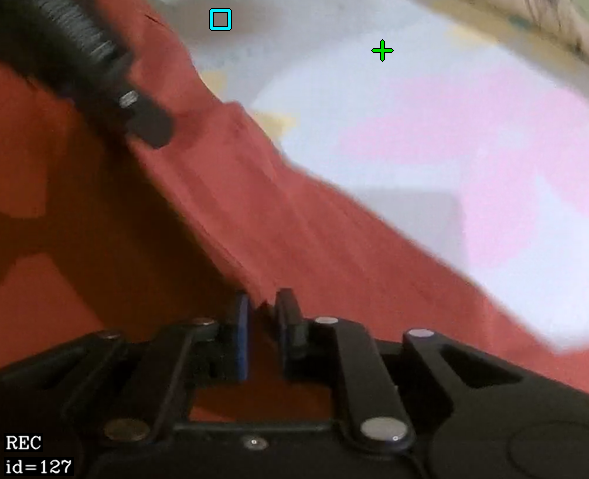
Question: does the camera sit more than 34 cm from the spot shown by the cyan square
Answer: yes

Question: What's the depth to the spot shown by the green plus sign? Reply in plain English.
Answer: The spot shown by the green plus sign appears at a camera distance of 41.3 cm.

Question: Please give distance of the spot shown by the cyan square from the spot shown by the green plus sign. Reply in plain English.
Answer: The Euclidean distance from the spot shown by the cyan square to the spot shown by the green plus sign measures 18.0 cm.

